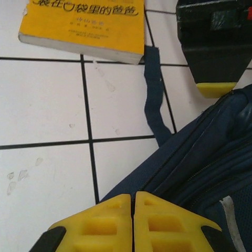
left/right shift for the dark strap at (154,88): 0.032 m right.
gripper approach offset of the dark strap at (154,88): 0.186 m.
